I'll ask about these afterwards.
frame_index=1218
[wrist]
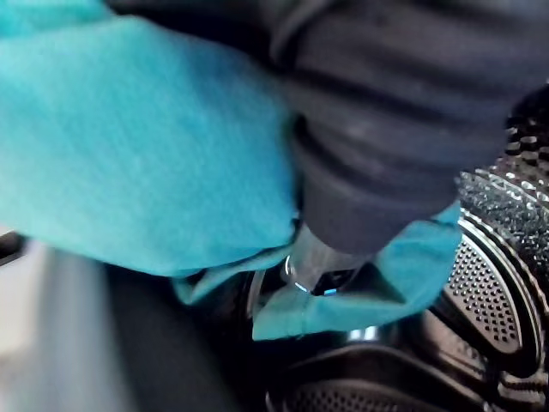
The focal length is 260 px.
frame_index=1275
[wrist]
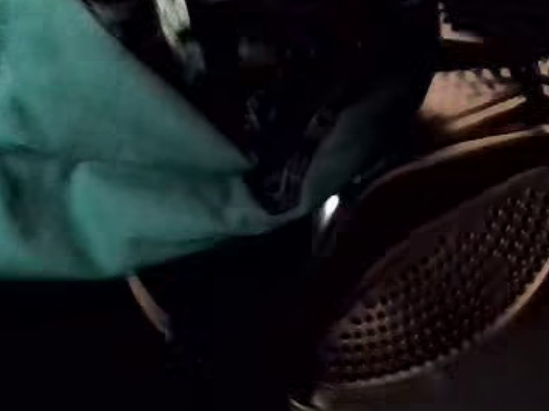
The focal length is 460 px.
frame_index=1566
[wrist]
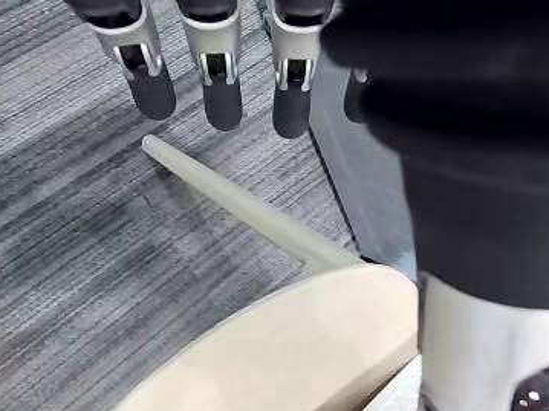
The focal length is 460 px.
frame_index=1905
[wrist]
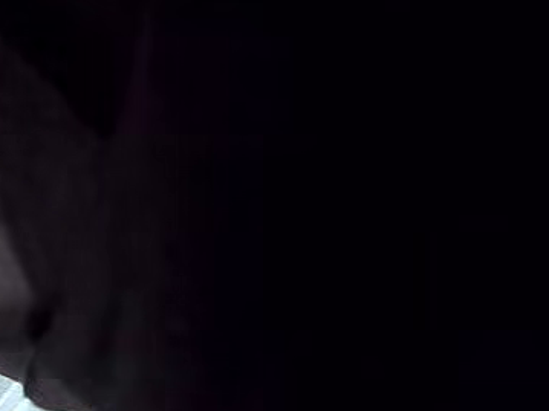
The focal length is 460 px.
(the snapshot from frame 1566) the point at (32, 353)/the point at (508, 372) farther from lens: The point at (32, 353).
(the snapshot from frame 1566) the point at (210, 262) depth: 27.3 in.
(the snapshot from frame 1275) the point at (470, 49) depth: 4.1 in.
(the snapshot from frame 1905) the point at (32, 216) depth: 2.9 in.
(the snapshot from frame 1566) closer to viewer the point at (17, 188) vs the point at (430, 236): The point at (430, 236).
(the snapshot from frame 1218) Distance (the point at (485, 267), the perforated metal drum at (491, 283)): 1.2 in.
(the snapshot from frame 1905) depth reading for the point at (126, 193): 2.7 in.
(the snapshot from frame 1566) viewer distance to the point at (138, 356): 26.4 in.
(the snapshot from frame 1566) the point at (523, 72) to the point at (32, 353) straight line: 26.5 in.
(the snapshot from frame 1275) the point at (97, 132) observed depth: 5.0 in.
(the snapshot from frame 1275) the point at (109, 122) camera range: 5.0 in.
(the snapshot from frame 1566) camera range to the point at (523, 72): 1.8 in.
